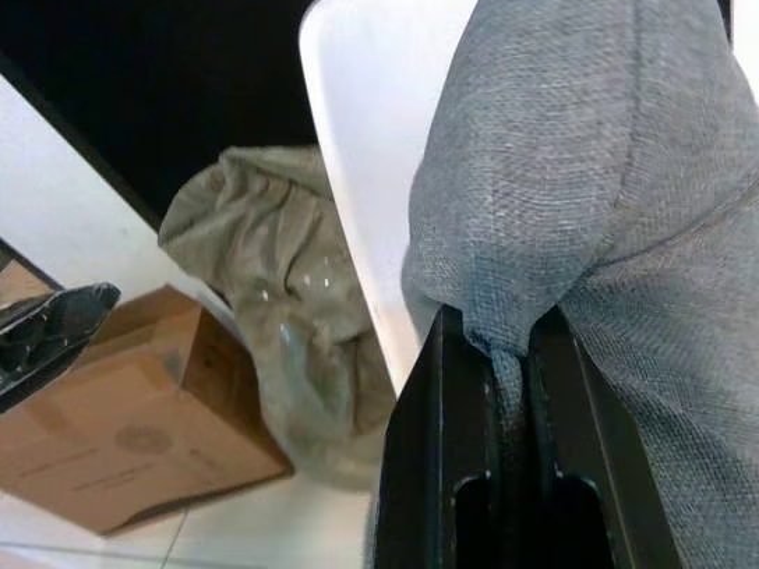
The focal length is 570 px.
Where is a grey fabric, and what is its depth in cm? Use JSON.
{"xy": [253, 226], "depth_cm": 72.3}
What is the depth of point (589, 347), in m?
0.101
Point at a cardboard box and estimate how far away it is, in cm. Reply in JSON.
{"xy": [149, 428], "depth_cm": 90.0}
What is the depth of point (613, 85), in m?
0.087
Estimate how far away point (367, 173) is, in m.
0.647
